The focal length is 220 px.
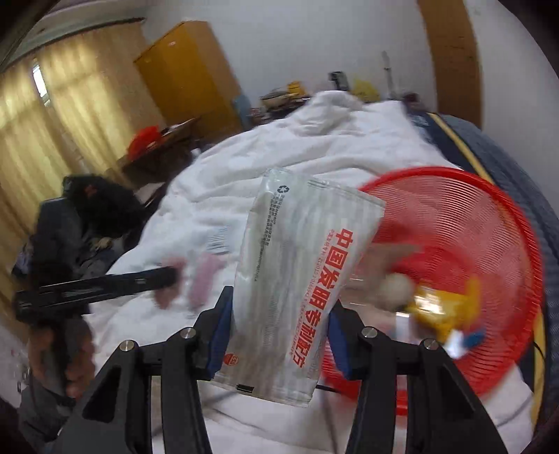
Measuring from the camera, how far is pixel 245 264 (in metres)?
0.112

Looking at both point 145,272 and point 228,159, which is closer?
point 145,272

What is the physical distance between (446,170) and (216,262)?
396mm

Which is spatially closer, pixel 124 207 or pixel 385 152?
pixel 385 152

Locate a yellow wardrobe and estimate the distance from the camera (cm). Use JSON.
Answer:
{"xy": [188, 77], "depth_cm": 163.9}

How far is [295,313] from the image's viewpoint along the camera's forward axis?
0.346ft

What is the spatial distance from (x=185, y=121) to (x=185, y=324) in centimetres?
233.7

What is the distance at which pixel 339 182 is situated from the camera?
0.465m

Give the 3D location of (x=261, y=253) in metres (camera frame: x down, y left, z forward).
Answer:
(0.010, 0.009, 0.113)

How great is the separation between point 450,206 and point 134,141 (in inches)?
84.04

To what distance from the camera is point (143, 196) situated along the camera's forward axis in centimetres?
142.2

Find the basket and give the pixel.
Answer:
[489,244]

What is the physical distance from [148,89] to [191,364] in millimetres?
2884

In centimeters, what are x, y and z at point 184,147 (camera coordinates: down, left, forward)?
(-82.0, 87.7, 174.9)

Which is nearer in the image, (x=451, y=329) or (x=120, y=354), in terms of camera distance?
(x=120, y=354)

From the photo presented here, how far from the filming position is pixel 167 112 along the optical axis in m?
1.987

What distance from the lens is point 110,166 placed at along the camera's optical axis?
4.897 feet

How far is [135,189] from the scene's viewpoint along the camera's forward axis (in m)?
1.736

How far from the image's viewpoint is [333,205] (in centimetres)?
11.4
